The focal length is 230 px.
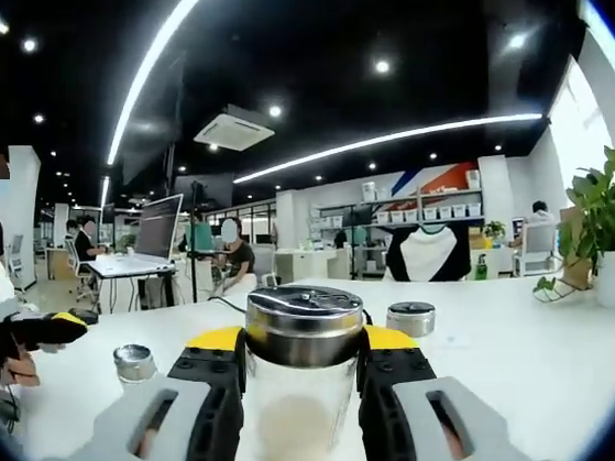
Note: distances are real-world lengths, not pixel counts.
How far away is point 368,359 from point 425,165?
539.5cm

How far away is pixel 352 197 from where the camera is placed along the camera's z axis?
213.92 inches

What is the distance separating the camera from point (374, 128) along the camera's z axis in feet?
12.126

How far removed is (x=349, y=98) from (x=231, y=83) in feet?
5.345

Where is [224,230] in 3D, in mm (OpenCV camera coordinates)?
(-827, 3, 2232)

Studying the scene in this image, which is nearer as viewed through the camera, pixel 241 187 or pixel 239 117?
pixel 239 117

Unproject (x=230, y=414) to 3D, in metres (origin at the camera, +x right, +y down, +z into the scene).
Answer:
(-0.023, 0.057, 0.052)

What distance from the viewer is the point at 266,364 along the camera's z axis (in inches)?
3.32

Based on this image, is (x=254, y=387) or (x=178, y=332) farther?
(x=178, y=332)

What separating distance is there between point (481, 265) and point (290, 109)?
3259 millimetres

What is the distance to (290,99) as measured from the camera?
2893 mm

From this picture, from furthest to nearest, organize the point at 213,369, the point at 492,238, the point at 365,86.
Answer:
the point at 365,86, the point at 492,238, the point at 213,369

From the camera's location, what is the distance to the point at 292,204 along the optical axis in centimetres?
576.3

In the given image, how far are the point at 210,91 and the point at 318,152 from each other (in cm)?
232.1

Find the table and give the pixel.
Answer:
[525, 357]

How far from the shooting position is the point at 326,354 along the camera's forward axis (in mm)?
82

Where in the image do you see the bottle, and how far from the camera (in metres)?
(303, 384), 0.080 metres

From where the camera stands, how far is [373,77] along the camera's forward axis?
2392 mm

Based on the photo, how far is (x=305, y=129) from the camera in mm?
3722
